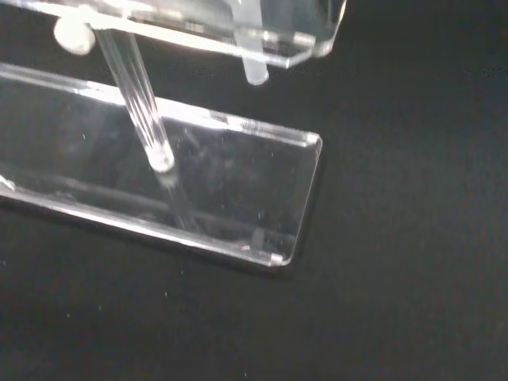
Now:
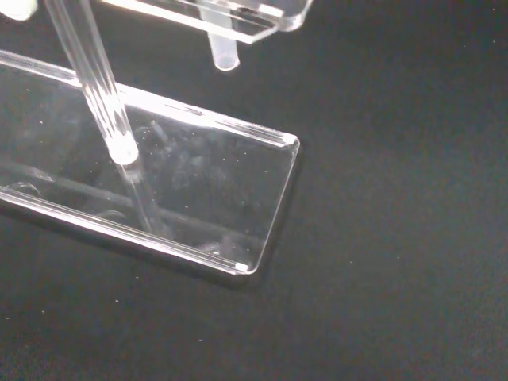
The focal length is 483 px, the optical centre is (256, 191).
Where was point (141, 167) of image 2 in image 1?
[177, 173]
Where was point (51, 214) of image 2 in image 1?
[98, 220]
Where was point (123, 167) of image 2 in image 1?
[161, 173]
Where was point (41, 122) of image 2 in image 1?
[84, 136]
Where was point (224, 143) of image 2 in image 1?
[252, 146]
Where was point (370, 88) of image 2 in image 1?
[385, 87]
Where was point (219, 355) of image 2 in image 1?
[262, 339]
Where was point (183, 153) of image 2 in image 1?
[215, 158]
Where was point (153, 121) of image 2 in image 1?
[185, 130]
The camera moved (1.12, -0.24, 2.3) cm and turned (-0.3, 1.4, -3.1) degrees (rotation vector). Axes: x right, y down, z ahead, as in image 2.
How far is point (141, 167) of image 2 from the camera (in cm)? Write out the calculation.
Match in image 1: (177, 173)
Lens distortion: small
With the camera's turn undone = (177, 173) rotated by (0.3, -1.4, 3.1) degrees = (166, 166)
Shift in x = 166 - 141 = 25 px
Pixels from centre = 166 - 256 = -90 px
Depth = (focal length · move right - pixels from centre · move ahead) / shift = (483 · 1.12 - (-90) · 2.3) / 25 = (540.96 - (-207)) / 25 = 747.96 / 25 = 29.9 cm
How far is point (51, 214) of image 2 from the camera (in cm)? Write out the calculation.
Match in image 1: (98, 220)
Lens distortion: small
With the camera's turn undone = (98, 220) rotated by (0.3, -1.4, 3.1) degrees = (84, 209)
Shift in x = 84 - 51 = 33 px
Pixels from centre = 84 - 256 = -172 px
Depth = (focal length · move right - pixels from centre · move ahead) / shift = (483 · 1.12 - (-172) · 2.3) / 33 = (540.96 - (-395.6)) / 33 = 936.56 / 33 = 28.4 cm
